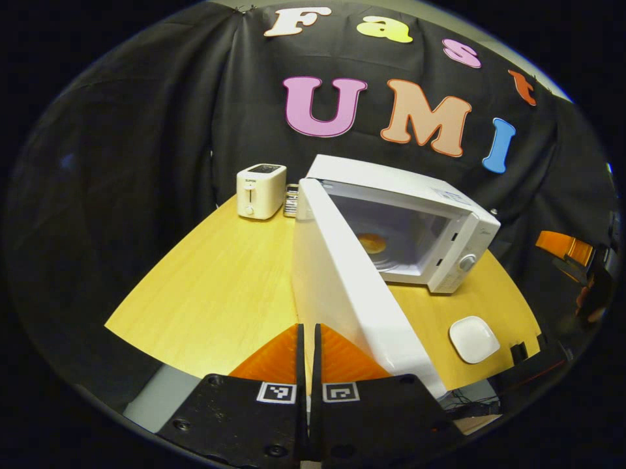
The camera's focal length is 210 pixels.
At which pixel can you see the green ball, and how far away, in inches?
can't see any green ball
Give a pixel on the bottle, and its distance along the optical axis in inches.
bottle not found
quick check: the wooden table at x=219, y=280 or point x=349, y=348 closer to cam?
point x=349, y=348
